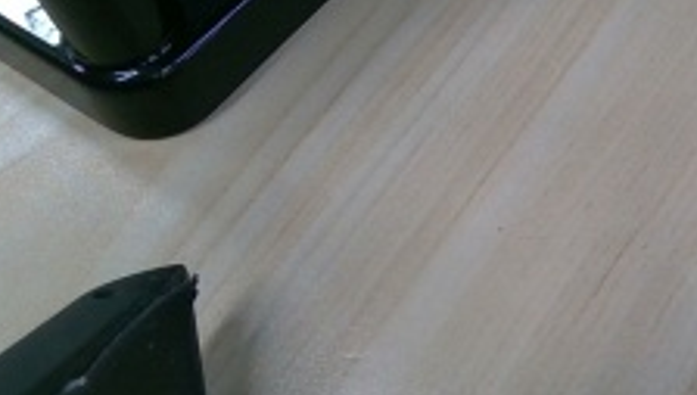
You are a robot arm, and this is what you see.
1. depth of the point at (157, 101)
Use cm.
11.9 cm.
2. Compute the norm of the vector from the point at (157, 101) to the point at (365, 328). Use cm.
5.2 cm.
3. How far away from the viewer does the point at (365, 328) sit? Use cm.
10.2 cm.
4. please estimate depth for the point at (356, 82)
Use cm.
12.7 cm.
5. Is the point at (654, 225) nearer to the point the photo was taken from than the point at (645, 7)?
Yes.
6. Is the point at (390, 73) less than 30 cm out from the lens?
Yes.
7. Need depth of the point at (228, 241) from the camera. Use cm.
11.3 cm.
8. The point at (654, 225) from the point at (228, 241), distance? Use cm.
6.9 cm.
